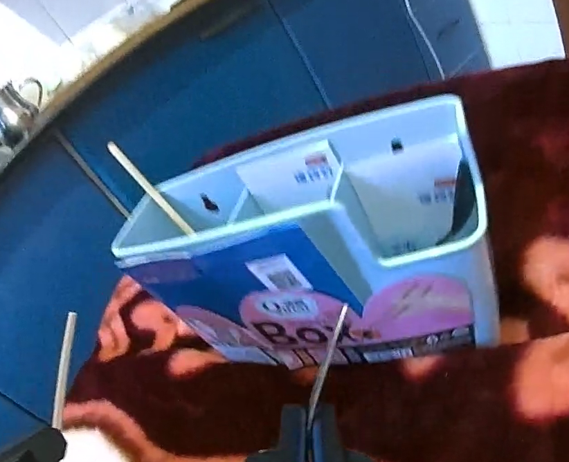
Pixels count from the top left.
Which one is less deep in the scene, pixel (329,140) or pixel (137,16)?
pixel (329,140)

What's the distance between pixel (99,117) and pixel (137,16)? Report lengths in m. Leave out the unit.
0.458

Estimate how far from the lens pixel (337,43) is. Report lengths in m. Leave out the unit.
0.886

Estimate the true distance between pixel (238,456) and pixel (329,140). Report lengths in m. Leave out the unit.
0.177

